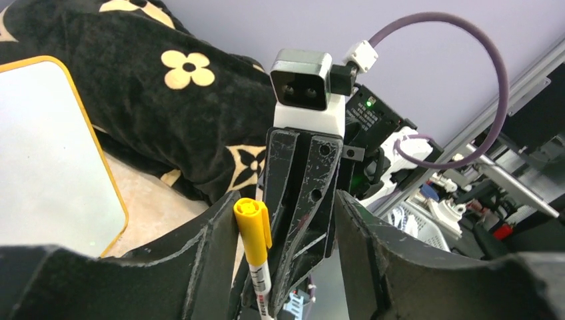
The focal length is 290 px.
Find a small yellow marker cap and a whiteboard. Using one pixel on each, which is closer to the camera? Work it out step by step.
Small yellow marker cap: at (250, 209), depth: about 12.9 cm
Whiteboard: at (61, 203), depth: about 35.9 cm
Comparison: 12.9 < 35.9
Closer to the camera: small yellow marker cap
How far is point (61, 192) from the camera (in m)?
0.359
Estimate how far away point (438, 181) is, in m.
1.292
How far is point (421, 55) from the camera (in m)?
0.667
